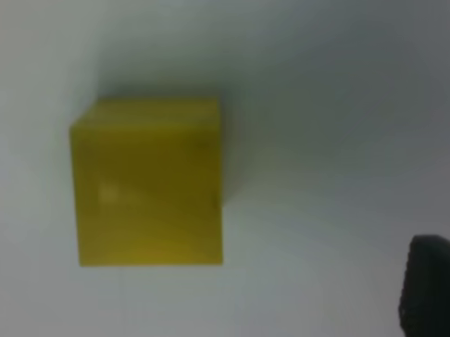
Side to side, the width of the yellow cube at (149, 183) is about 3.8 cm.
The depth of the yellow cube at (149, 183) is 14.3 cm.
